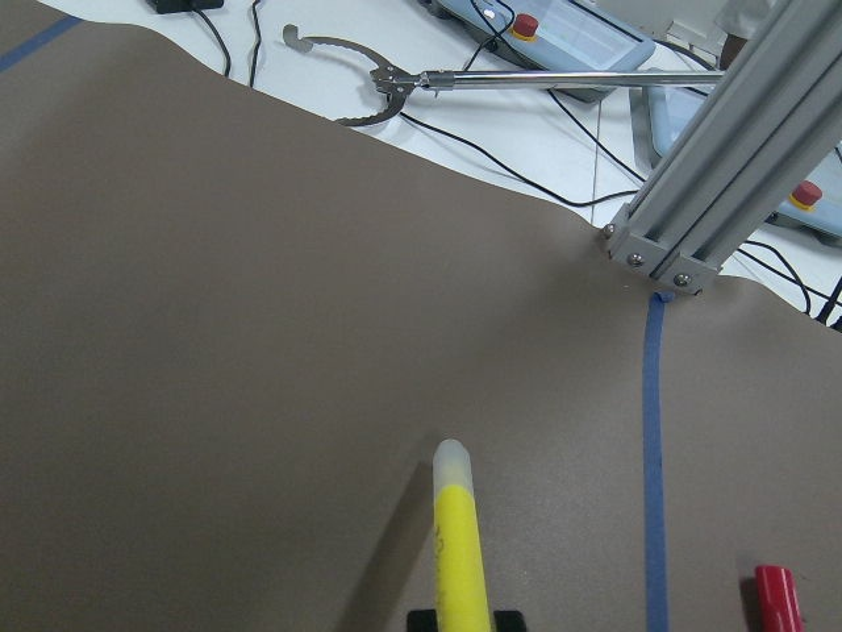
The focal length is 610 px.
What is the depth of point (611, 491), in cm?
28.2
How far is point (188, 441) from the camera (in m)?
0.237
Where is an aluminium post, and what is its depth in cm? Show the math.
Position in the image: (717, 157)
Opposite edges: (700, 109), (798, 183)
Size in pixels = √((798 - 700)² + (183 - 109)²) = 123 px
Real size ≈ 6.5 cm
Depth = focal length × real size / size in pixels = 610 × 6.5 / 123 = 32.2 cm
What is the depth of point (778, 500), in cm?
30.9
